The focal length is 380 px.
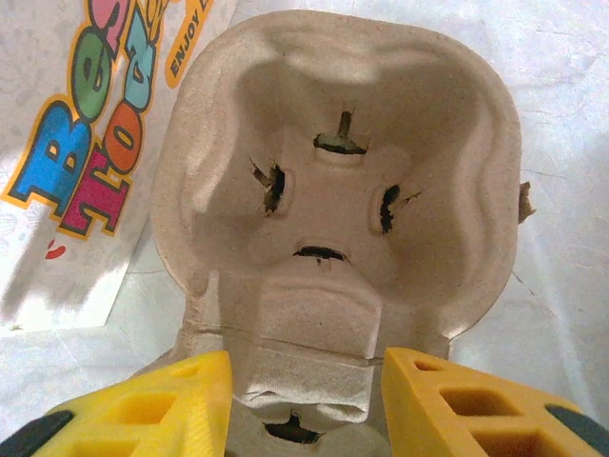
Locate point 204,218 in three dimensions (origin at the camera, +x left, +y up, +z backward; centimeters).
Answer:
(2.9, 0.3, -11.3)

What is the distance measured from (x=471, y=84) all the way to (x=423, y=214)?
0.146ft

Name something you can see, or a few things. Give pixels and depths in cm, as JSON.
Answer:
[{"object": "pulp cup carrier", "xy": [333, 143], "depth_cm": 15.4}]

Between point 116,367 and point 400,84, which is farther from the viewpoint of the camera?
point 116,367

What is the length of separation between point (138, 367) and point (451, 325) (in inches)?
5.73

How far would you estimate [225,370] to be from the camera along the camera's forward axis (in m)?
0.09

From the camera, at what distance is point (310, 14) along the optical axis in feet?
0.40

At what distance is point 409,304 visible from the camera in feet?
0.37

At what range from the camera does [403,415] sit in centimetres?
7.5

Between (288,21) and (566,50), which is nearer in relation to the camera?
(288,21)

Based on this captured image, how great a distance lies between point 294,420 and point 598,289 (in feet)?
0.54

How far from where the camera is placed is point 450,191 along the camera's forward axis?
117mm

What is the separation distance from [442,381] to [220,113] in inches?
3.76

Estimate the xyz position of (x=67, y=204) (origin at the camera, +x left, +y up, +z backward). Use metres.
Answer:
(0.080, 0.009, -0.128)

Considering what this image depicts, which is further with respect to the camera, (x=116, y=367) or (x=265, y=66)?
(x=116, y=367)

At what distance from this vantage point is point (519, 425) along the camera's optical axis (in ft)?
0.19

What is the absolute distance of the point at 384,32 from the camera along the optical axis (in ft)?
0.40

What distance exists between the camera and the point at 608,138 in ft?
0.67
